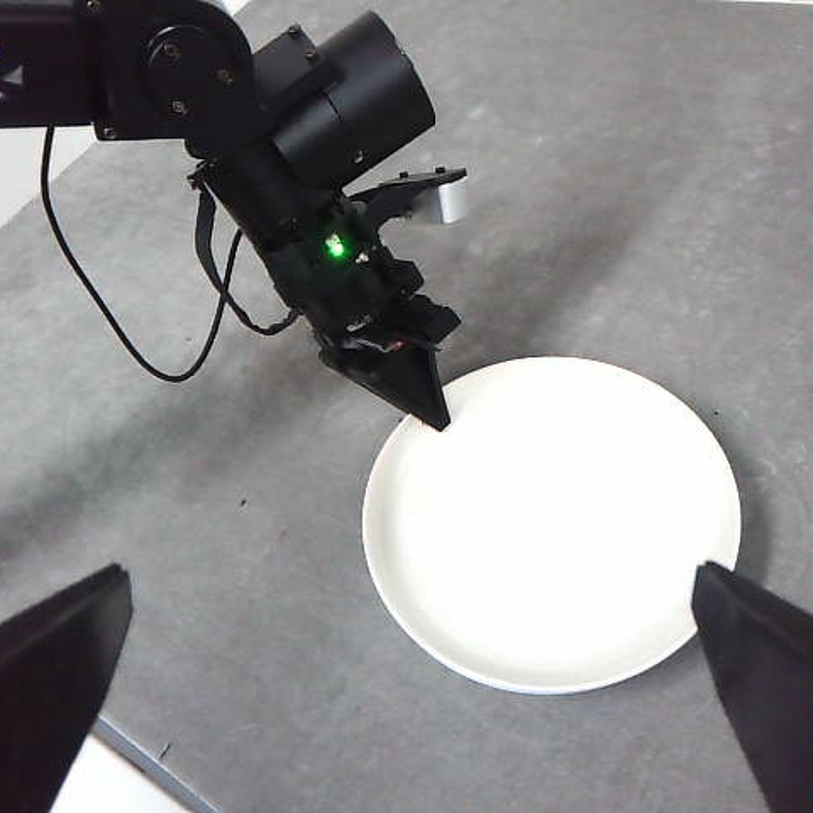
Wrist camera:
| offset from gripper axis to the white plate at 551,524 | 3 inches right, 6 inches down |
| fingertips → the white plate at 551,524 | 13 inches |
